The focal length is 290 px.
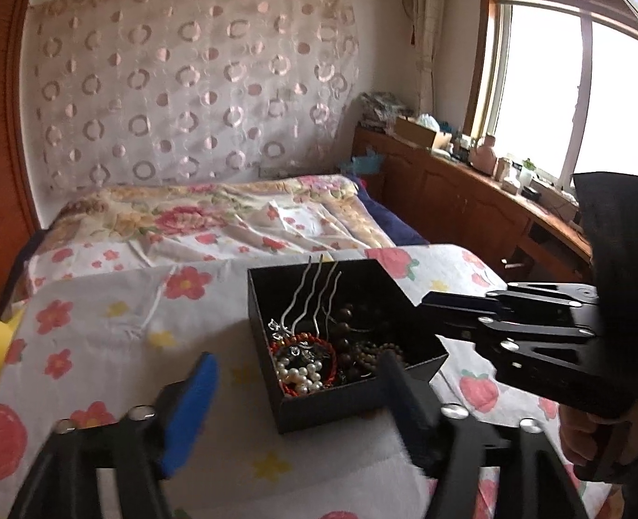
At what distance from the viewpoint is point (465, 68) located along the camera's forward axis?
1499 millimetres

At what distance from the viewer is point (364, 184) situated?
1.492m

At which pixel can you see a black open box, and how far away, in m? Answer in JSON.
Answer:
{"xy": [415, 333], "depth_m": 0.224}

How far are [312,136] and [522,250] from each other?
5.192ft

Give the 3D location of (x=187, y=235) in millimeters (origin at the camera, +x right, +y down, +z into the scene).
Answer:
(-425, -83, 862)

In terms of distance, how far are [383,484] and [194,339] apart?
19.8cm

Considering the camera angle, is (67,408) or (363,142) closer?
(67,408)

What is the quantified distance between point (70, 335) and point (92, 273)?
553 millimetres

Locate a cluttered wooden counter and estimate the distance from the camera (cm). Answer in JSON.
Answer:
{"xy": [486, 183], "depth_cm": 124.2}

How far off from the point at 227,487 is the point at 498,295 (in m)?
0.213

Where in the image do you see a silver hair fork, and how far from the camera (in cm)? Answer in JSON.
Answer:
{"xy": [312, 291], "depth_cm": 25.1}

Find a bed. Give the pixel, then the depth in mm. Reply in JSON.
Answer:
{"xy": [206, 225], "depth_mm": 940}

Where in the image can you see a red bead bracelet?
(307,337)

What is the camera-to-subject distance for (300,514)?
0.419 feet

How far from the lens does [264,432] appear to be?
175 millimetres

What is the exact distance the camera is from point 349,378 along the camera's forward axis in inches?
8.33

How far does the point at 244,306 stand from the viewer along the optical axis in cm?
28.0

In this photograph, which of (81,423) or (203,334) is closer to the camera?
(81,423)

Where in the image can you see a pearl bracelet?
(299, 377)

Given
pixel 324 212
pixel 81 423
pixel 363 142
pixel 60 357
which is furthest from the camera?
pixel 363 142

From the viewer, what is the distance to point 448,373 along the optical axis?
0.800ft

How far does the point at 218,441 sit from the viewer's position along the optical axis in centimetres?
16.2

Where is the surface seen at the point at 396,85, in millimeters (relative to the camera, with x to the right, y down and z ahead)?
(668, -1457, 2018)
